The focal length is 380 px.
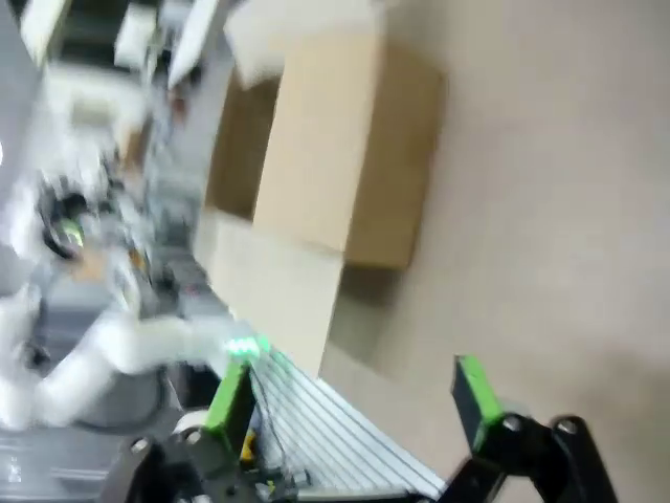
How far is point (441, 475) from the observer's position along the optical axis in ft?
1.172

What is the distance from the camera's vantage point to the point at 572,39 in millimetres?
271

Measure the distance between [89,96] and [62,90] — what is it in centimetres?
41.3

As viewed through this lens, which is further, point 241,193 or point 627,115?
point 241,193

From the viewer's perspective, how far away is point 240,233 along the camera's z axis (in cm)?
54.0

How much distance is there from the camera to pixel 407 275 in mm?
422

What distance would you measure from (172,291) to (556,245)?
244.0 centimetres

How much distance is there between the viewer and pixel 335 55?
0.352m

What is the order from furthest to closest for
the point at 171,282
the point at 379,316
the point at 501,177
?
the point at 171,282 → the point at 379,316 → the point at 501,177

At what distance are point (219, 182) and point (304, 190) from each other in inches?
11.41

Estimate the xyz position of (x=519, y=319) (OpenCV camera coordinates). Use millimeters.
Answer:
(166, 52, 313)

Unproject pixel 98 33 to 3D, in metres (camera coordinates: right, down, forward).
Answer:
(-3.054, -2.932, 3.554)

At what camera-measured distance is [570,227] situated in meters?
0.281

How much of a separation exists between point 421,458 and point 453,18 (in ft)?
1.712

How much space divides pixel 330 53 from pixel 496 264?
27.1cm

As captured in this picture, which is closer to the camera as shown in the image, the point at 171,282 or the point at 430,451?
the point at 430,451

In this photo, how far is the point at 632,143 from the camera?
0.769ft

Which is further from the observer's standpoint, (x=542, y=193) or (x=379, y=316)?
(x=379, y=316)

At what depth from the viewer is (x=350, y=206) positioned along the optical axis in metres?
0.344

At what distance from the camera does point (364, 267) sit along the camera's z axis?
1.566 feet

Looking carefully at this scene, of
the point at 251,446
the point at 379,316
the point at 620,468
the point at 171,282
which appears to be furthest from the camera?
the point at 171,282

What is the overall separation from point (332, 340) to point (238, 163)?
0.334 meters

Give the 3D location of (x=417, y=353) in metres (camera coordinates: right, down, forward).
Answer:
(0.089, 0.102, 0.403)
